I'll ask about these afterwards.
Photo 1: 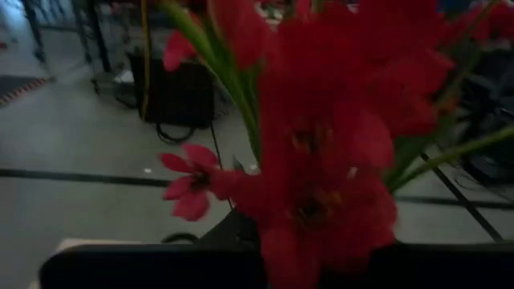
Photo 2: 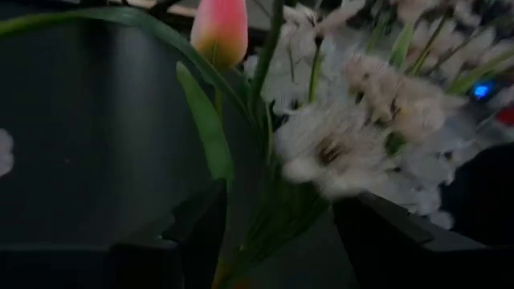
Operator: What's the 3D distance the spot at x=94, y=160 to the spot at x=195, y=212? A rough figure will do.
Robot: 39 cm
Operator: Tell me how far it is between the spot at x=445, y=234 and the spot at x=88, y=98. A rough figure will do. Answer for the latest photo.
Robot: 56 cm
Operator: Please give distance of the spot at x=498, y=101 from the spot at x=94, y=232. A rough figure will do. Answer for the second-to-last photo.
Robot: 288 cm
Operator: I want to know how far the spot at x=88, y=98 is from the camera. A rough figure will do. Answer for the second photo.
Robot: 47 cm
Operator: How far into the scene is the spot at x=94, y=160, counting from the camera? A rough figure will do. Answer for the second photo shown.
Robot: 39 cm
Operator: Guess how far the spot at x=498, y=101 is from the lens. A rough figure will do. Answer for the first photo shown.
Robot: 198 cm
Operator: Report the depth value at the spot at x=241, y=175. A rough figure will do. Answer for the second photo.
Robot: 48 cm
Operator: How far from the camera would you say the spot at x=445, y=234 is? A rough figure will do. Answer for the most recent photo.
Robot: 6 cm
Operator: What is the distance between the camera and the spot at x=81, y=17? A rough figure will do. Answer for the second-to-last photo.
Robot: 285 cm
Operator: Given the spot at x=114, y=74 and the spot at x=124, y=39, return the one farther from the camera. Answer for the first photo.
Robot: The spot at x=124, y=39
